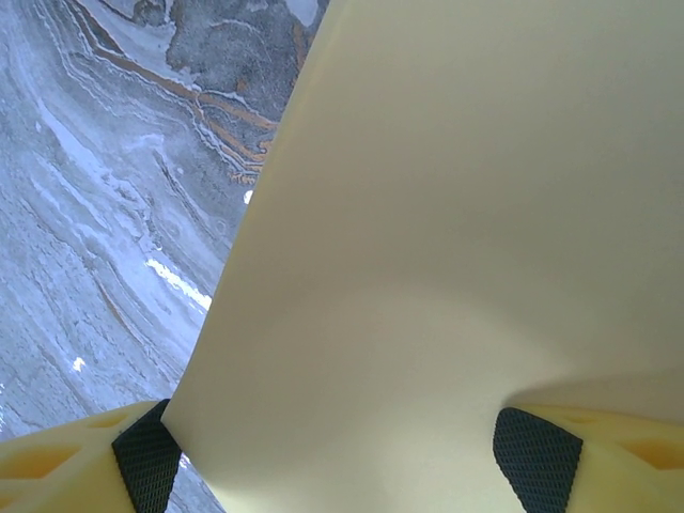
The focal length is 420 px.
From the viewpoint of this photo, the point at <602, 315> is 7 cm away.
From where the picture was taken, the point at <576, 41> is about 6 cm away.
Along the camera's viewing axis, the point at <479, 430> is 9 cm out.
